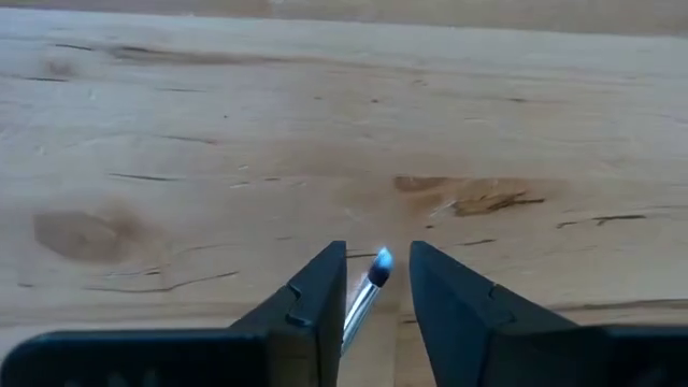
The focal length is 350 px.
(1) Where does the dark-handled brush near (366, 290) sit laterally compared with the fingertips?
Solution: left 0.005 meters
